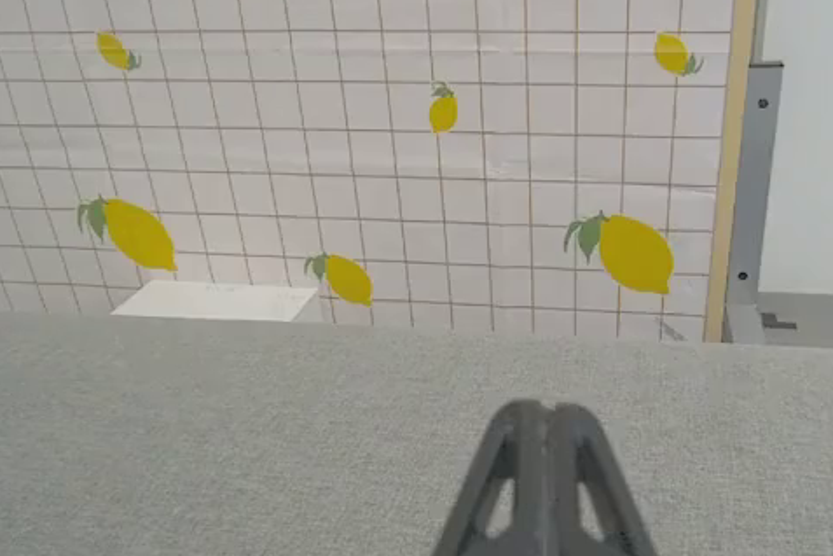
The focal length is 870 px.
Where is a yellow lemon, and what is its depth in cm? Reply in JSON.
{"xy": [633, 250], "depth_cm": 94.5}
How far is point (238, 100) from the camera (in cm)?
94.1
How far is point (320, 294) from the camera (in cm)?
104.6
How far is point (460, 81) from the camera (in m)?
0.89
